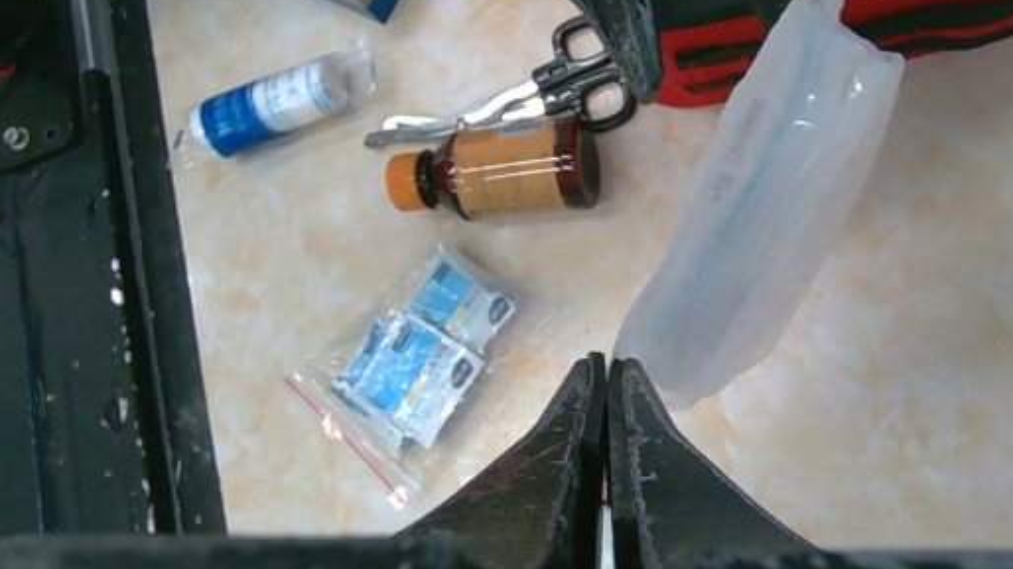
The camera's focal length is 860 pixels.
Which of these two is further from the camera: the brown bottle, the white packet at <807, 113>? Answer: the brown bottle
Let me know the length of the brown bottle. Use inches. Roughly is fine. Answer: 4 inches
